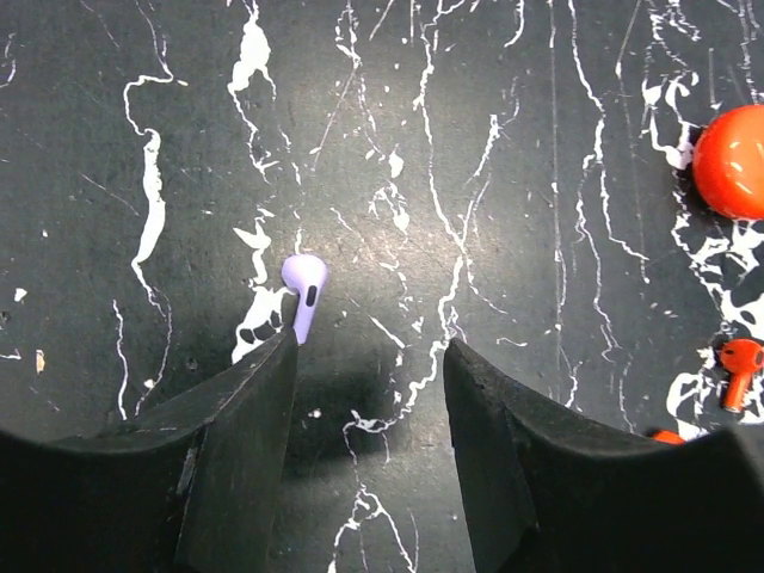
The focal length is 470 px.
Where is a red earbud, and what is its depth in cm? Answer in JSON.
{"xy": [740, 365], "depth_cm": 20.2}
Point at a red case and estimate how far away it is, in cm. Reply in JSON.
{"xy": [734, 161], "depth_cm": 19.1}
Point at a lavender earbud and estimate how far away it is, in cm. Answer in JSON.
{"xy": [305, 294], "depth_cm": 16.7}
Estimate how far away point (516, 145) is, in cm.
19.6
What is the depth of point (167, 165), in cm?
17.1
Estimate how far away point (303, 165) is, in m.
0.180
